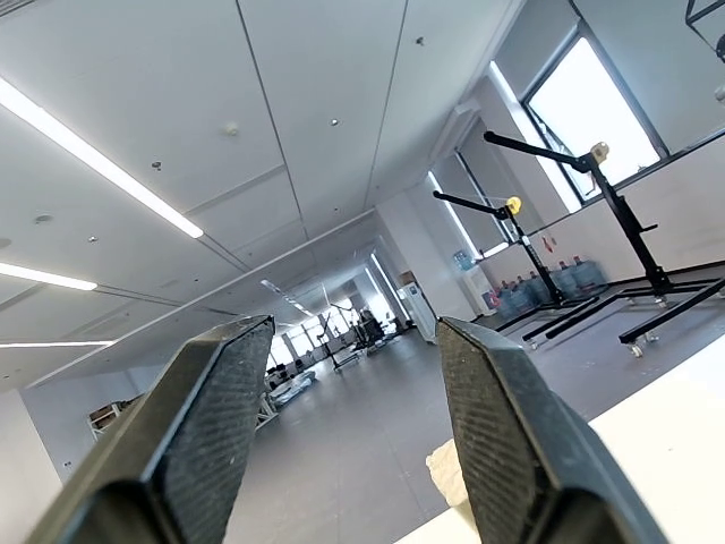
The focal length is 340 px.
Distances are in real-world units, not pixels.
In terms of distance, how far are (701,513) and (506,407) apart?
1.288ft

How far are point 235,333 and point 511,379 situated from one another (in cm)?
6.0

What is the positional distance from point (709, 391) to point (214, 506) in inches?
23.34

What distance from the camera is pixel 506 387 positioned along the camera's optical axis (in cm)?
6.4

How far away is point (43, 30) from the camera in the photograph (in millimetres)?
1462

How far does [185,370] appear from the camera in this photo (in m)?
0.064

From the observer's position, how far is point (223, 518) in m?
0.077

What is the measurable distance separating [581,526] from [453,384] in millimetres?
39

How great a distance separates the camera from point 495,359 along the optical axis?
0.068 m

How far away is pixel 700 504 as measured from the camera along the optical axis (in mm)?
301

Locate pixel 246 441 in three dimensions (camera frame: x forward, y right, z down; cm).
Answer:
(8.2, -2.8, 3.4)

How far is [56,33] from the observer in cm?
150.4

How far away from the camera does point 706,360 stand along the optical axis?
1.593 feet

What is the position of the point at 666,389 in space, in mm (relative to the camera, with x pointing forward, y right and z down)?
(476, 422, 128)

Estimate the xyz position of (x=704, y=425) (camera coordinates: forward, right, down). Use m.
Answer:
(0.383, 0.385, 0.145)

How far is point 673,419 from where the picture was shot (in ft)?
1.365
